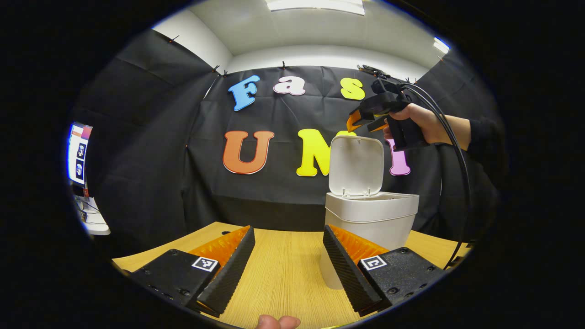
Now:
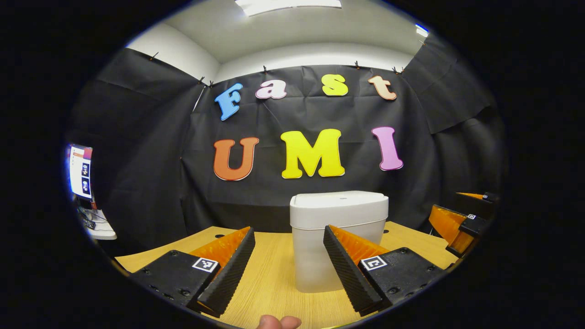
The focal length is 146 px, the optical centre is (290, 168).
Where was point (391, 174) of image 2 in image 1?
[399, 179]
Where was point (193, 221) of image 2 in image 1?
[194, 216]
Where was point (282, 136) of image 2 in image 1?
[300, 133]
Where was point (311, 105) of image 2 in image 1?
[329, 105]
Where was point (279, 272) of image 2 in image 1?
[302, 272]
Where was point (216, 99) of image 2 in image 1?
[230, 89]
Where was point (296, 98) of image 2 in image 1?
[315, 97]
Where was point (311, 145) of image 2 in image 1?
[328, 144]
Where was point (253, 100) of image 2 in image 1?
[270, 94]
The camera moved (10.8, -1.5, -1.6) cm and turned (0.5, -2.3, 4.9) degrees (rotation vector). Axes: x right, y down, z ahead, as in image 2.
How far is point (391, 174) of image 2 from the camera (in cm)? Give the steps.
Match in image 1: (399, 179)
Lens distortion: too large to triangulate
Depth by eye ≈ 69.0 cm
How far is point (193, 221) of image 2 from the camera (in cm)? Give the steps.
Match in image 1: (194, 216)
Lens distortion: too large to triangulate
Depth by eye ≈ 74.3 cm
